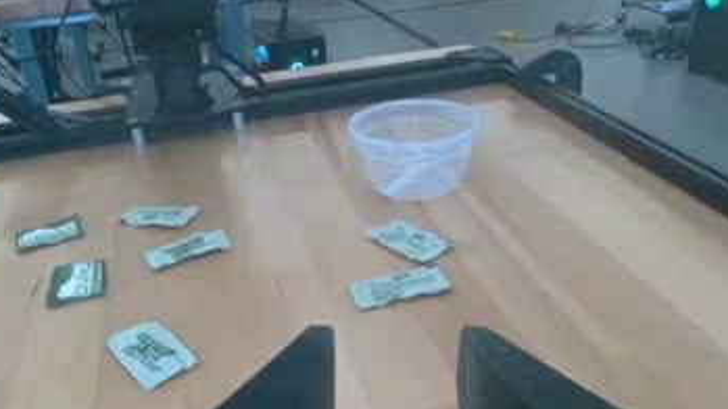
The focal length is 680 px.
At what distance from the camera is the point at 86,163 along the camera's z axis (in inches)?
26.56

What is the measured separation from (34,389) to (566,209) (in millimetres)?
378

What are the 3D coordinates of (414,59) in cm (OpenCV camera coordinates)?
(6.3, -18.5, 89.1)

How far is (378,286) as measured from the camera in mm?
432

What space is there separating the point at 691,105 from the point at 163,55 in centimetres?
326.8

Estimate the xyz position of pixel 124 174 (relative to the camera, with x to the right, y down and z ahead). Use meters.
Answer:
(-0.230, -0.029, 0.643)

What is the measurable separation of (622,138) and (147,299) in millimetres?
425

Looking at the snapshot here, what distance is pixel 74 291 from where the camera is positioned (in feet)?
1.482

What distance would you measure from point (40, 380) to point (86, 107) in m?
0.501

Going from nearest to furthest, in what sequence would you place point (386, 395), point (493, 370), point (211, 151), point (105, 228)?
point (493, 370) → point (386, 395) → point (105, 228) → point (211, 151)

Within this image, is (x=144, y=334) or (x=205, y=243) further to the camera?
(x=205, y=243)

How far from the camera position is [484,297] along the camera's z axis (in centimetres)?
41.5

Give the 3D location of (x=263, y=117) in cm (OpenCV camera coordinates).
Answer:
(-11.2, -9.5, 75.6)

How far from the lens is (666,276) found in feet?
1.383

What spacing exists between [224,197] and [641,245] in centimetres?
32.7

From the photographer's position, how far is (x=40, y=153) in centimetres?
71.0

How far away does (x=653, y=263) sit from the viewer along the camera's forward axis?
1.436 ft

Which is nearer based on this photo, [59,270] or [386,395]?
[386,395]

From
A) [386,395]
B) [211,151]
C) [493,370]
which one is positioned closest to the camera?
[493,370]

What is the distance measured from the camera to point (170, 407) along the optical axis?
0.342 meters

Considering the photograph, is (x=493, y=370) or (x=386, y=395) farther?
(x=386, y=395)

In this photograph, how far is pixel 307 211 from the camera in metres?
0.538

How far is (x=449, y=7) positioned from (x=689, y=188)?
4.169 m
